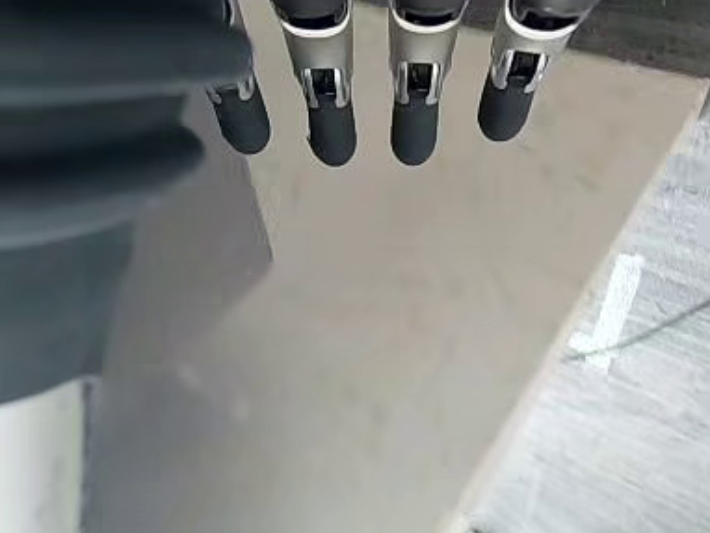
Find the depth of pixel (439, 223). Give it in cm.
About 54.4 centimetres.

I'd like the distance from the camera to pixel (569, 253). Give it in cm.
Its depth is about 51.0 centimetres.

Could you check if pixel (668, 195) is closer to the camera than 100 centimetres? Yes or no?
yes

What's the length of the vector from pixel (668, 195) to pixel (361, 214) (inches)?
Best guess: 19.2 inches.

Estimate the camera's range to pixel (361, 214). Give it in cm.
55.9 centimetres or so.

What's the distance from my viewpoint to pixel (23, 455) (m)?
About 0.107 metres.

